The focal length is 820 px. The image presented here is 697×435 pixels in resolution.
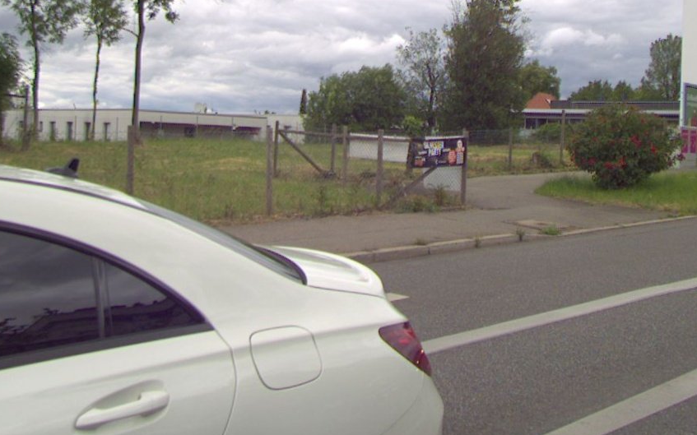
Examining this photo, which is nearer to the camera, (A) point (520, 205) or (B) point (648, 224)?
(B) point (648, 224)

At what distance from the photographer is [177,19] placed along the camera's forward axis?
3178 cm

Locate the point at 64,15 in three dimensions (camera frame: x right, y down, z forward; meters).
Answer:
(-13.11, -8.94, 36.33)

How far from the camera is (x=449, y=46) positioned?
59.1 metres

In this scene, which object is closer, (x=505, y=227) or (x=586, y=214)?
(x=505, y=227)

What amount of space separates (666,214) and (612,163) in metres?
3.01

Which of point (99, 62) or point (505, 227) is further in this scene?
point (99, 62)

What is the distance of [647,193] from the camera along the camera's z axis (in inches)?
674

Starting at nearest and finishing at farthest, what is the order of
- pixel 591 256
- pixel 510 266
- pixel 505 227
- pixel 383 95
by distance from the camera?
1. pixel 510 266
2. pixel 591 256
3. pixel 505 227
4. pixel 383 95

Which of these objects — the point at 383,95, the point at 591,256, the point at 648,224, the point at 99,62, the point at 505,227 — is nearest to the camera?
the point at 591,256

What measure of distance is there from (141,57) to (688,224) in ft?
78.8

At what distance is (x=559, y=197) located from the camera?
17.3 m

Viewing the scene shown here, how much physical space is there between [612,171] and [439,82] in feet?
135

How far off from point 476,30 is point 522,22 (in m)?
8.51

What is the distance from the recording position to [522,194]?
1769 cm

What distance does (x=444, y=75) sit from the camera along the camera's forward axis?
194 feet

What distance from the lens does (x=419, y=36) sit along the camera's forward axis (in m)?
59.4

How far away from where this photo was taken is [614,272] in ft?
29.7

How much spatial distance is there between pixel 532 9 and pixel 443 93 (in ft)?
39.3

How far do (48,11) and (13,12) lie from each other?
1.54 metres

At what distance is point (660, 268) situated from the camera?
30.4 ft

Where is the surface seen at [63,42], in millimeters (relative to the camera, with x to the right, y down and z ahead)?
(-13861, -8145, 38423)

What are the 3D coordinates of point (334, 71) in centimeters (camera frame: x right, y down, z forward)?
(-99, -983, 5660)
